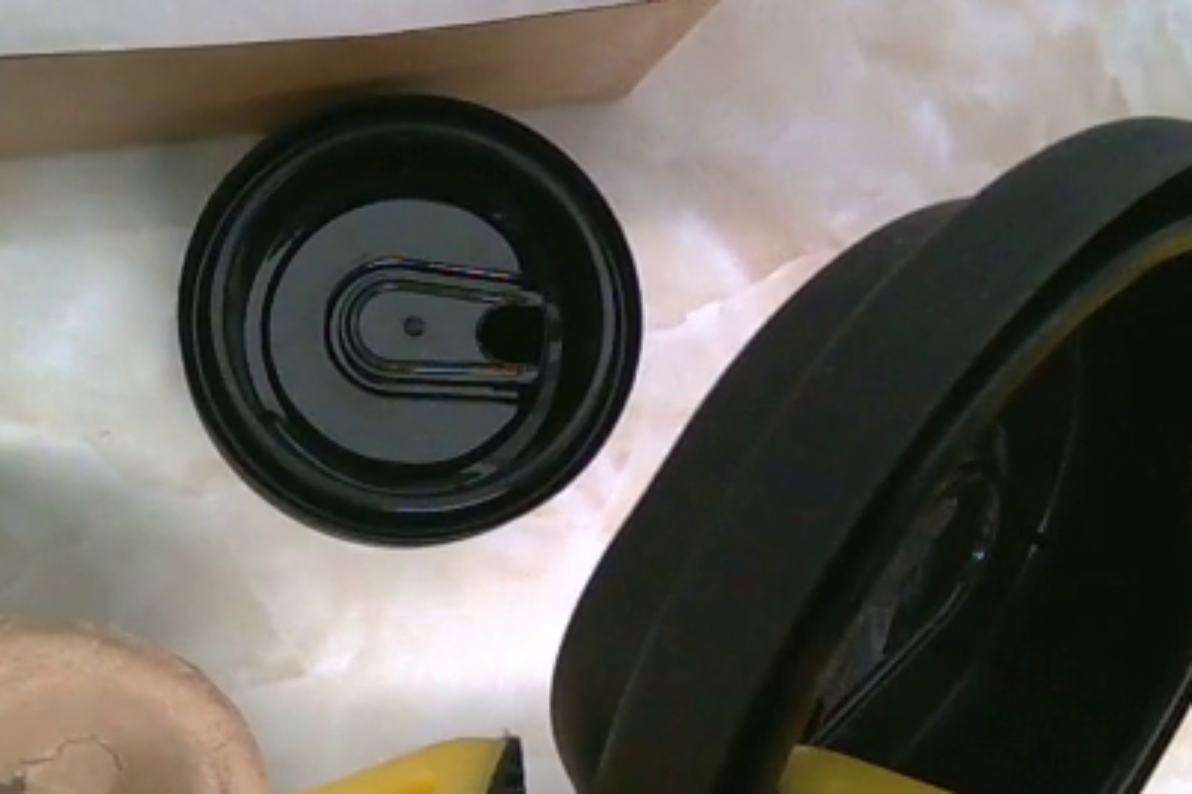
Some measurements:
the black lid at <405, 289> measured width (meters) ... 0.092
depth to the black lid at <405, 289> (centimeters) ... 24.0
